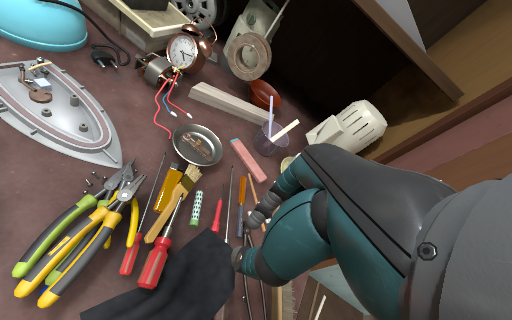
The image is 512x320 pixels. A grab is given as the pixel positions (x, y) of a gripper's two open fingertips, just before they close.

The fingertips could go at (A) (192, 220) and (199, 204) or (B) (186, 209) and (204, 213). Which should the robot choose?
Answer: B

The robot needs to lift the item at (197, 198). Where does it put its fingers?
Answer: [[189, 236], [199, 185]]

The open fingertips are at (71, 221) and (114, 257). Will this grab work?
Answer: Yes

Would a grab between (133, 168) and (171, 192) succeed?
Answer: No

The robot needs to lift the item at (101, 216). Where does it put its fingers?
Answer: [[76, 217], [123, 247]]

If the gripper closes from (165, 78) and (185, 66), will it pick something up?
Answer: No

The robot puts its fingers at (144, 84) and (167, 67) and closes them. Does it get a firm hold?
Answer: Yes

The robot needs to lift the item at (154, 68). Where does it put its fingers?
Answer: [[130, 68], [180, 89]]

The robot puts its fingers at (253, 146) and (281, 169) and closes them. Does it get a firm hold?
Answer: No

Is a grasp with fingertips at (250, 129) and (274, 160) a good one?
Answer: Yes

